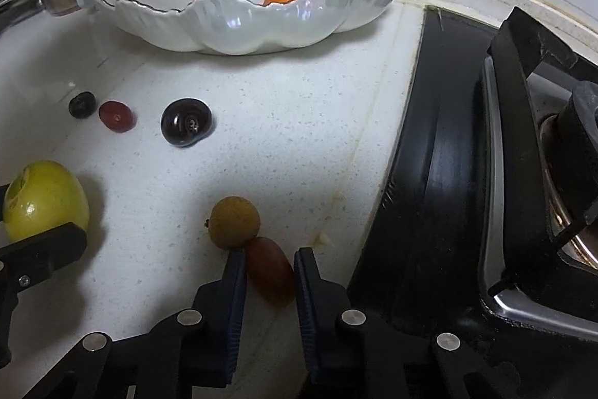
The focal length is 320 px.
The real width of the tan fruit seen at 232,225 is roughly 0.023m.
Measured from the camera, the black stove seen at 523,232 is 0.089m away.
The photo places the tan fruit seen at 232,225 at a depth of 0.128m.
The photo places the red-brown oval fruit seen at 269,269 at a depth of 0.119m.
